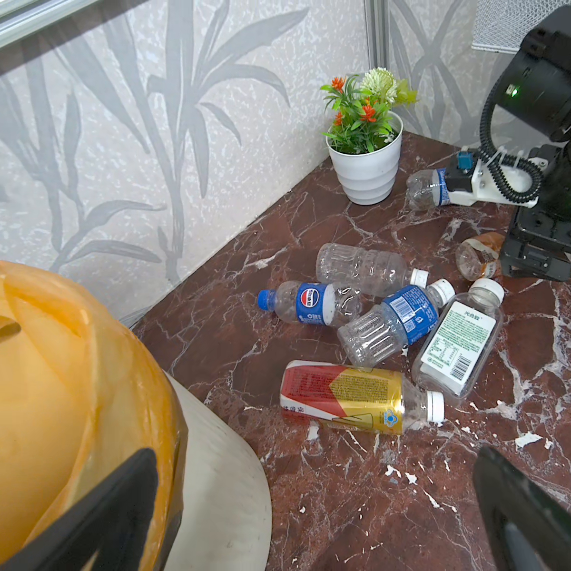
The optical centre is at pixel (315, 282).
Report x, y, z in centimeters for the blue-capped bottle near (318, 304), relative to the camera, with axes x right, y down, z forward.
(0.5, 2.6, 44.7)

